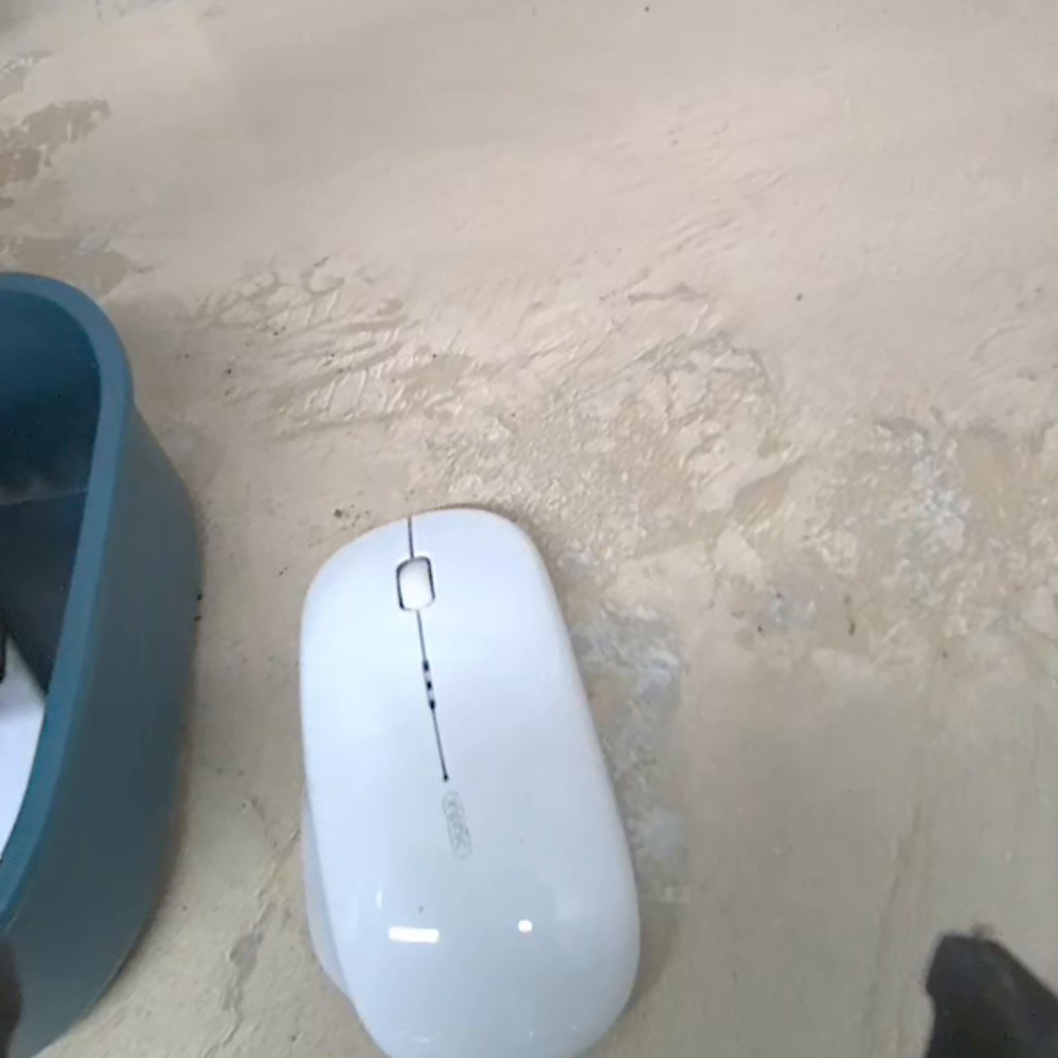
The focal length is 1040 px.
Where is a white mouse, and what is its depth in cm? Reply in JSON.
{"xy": [470, 881], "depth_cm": 18.6}
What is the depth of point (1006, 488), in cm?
23.3
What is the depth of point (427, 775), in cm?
19.7
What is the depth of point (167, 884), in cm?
23.0
